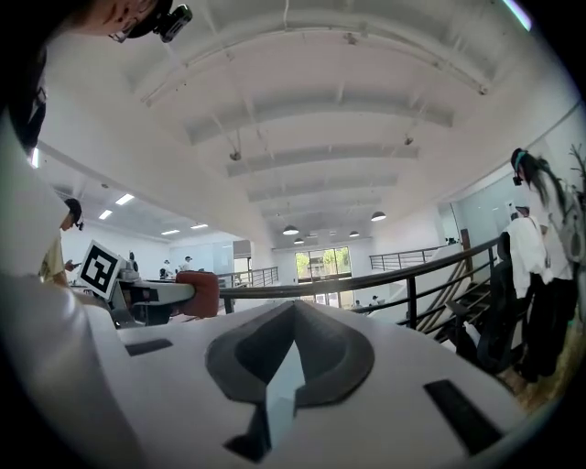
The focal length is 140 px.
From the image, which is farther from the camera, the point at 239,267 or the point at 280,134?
the point at 239,267

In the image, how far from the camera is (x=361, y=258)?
6994 mm

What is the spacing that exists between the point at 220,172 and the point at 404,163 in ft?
17.865

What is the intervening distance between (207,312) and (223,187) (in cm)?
400.1

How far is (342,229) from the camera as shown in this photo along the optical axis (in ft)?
22.806

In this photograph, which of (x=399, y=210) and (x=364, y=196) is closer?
(x=399, y=210)

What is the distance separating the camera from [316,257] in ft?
23.082

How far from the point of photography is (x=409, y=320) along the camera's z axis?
74.7 centimetres

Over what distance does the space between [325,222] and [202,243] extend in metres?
5.925

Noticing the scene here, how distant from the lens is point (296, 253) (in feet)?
23.225

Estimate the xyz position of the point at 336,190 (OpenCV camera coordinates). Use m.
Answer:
(1.492, -1.511, 4.732)

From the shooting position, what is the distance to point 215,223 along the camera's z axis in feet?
10.750

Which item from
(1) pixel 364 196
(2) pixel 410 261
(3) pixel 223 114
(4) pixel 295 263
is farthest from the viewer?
(4) pixel 295 263

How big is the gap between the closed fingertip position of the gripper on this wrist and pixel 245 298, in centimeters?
104.1

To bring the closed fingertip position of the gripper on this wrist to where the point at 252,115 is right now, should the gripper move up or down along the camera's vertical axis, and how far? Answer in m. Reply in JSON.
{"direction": "up", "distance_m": 2.046}

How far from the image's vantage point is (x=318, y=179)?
4334mm

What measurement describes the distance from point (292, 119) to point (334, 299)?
7.330 m

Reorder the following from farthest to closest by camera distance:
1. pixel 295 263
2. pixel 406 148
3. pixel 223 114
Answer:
1. pixel 295 263
2. pixel 406 148
3. pixel 223 114

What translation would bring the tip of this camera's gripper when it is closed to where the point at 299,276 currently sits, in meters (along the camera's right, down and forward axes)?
(0.256, 2.141, 6.711)

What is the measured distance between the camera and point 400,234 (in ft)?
15.150

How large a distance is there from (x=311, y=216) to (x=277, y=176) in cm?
279.1

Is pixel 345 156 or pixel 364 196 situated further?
pixel 364 196

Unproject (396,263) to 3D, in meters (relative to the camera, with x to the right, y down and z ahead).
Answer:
(4.212, 1.267, 4.939)

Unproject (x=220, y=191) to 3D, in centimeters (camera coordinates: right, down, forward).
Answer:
(-199.9, -110.0, 335.0)

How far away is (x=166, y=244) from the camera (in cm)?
550.3

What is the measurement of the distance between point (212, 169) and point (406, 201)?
605.5 centimetres

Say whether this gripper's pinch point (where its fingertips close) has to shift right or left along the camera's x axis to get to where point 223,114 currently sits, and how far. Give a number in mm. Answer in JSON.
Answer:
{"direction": "left", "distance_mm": 1259}
